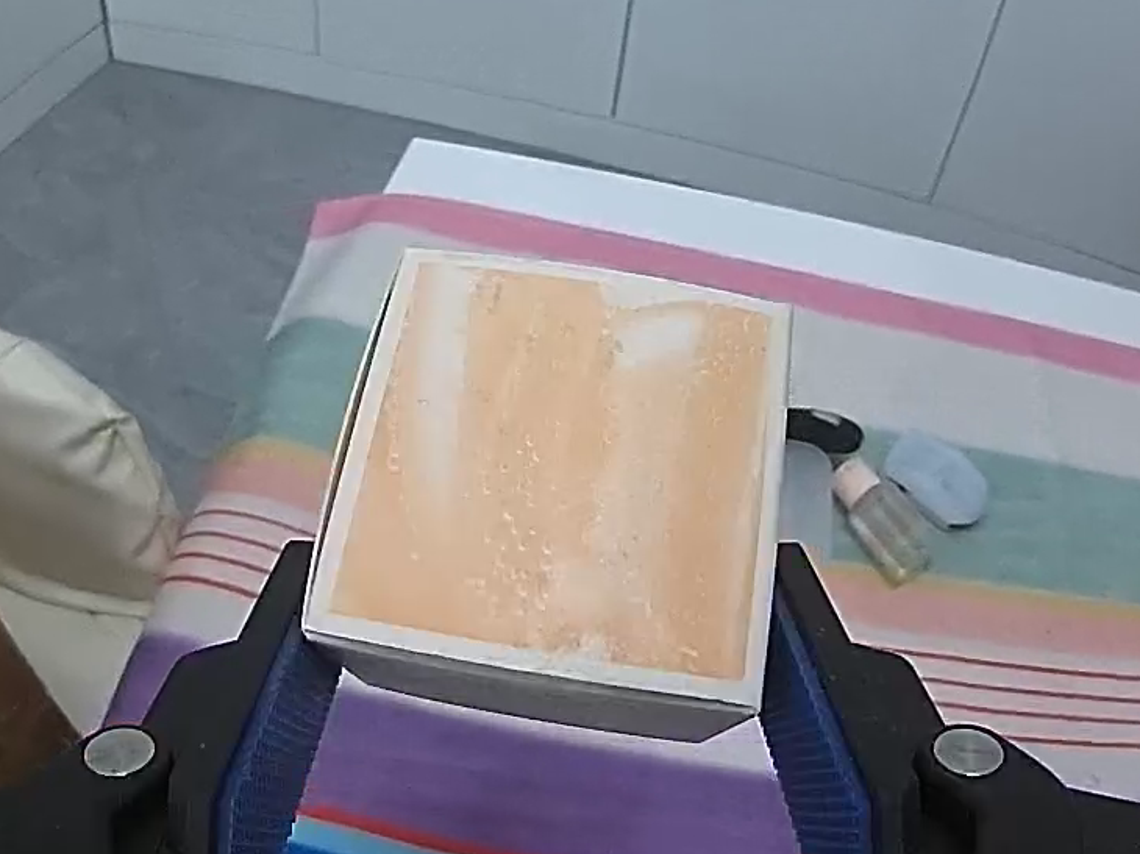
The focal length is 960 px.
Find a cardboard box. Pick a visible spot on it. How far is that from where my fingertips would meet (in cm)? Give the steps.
Where the fingertips would meet: at (533, 571), depth ≈ 13.1 cm
Cardboard box: at (562, 450), depth ≈ 10.1 cm
Forward = object depth - fingertip depth = 10.1 - 13.1 = -3.0 cm
Right of the fingertips ≈ 0.3 cm
Down from the fingertips ≈ -2.1 cm
Total distance = √(forward² + right² + down²) = √((-3.0)² + 0.3² + (-2.1)²) = 3.7 cm
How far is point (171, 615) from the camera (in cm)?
36.0
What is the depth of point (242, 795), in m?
0.07
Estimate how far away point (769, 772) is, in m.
0.34
